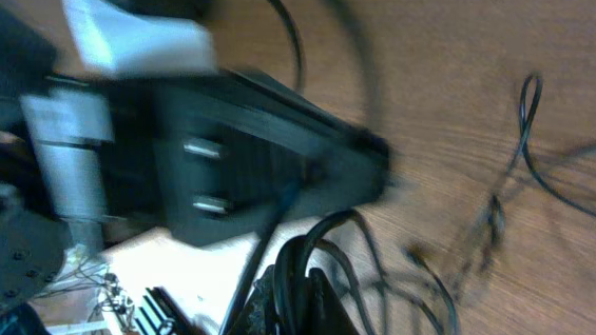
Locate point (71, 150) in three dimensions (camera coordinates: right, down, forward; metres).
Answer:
(-0.082, -0.006, 0.123)

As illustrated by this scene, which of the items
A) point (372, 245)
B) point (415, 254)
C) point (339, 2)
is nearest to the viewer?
point (415, 254)

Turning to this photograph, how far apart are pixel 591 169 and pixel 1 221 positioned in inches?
13.93

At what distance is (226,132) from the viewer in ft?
0.392

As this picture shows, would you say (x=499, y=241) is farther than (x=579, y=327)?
Yes

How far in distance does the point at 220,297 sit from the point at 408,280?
0.264 m

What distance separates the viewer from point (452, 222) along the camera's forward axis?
29.3cm

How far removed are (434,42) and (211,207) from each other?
0.302m

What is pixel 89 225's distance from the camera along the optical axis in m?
0.133

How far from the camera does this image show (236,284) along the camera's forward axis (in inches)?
17.59

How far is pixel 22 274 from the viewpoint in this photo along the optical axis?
0.564 feet

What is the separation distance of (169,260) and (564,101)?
1.804ft

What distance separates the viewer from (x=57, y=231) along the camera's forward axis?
169 millimetres

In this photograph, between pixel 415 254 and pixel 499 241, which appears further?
pixel 415 254

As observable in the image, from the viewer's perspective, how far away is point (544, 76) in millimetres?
269

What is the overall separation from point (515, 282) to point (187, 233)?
0.806ft

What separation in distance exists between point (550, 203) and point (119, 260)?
69.6 centimetres

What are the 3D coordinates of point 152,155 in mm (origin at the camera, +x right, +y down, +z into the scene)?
(-55, -5, 131)

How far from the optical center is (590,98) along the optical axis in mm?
248

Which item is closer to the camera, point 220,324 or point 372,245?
point 372,245

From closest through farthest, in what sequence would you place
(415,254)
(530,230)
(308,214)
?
(308,214), (530,230), (415,254)

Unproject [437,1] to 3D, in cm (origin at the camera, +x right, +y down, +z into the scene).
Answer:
(14.4, -17.2, 34.5)

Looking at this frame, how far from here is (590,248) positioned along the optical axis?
0.232 meters
